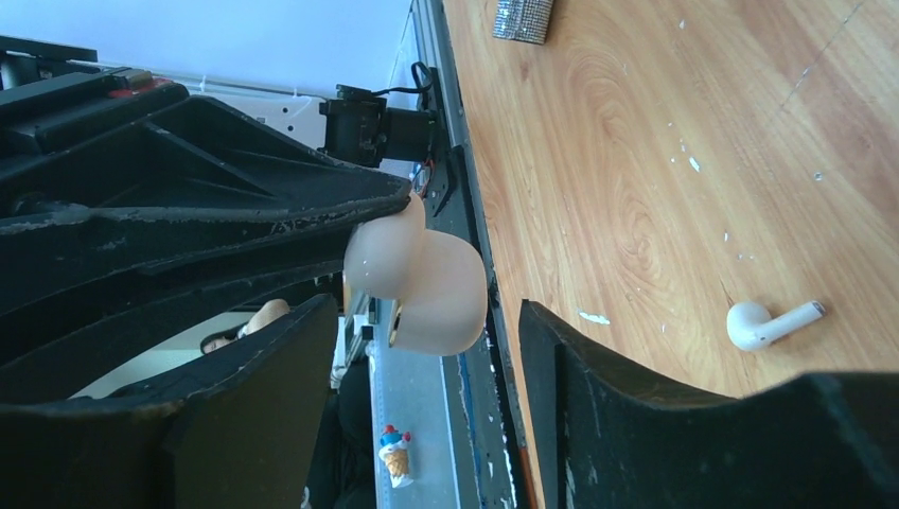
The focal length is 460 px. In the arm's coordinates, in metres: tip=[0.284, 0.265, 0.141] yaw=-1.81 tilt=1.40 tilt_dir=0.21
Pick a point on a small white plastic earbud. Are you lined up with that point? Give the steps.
Small white plastic earbud: at (754, 331)
Going straight down, the gripper lands at: (426, 306)
Error right in the image ≈ 0.026 m
Error up in the image ≈ -0.008 m
Image right, in the arm's axes = (cos(yaw), sin(yaw)) = (cos(-1.81), sin(-1.81)) = (-0.237, -0.972)
Image up, in the arm's axes = (-sin(yaw), cos(yaw)) = (0.972, -0.237)
Move = error right × image right + error up × image up = 0.026 × (-0.237, -0.972) + (-0.008) × (0.972, -0.237) = (-0.014, -0.023) m
Goal = tip + move = (0.284, 0.265) + (-0.014, -0.023) = (0.270, 0.242) m
Length of the move = √((-0.014)² + (-0.023)²) = 0.027 m
Lined up (within 0.02 m)? 0.027 ≥ 0.02, so no
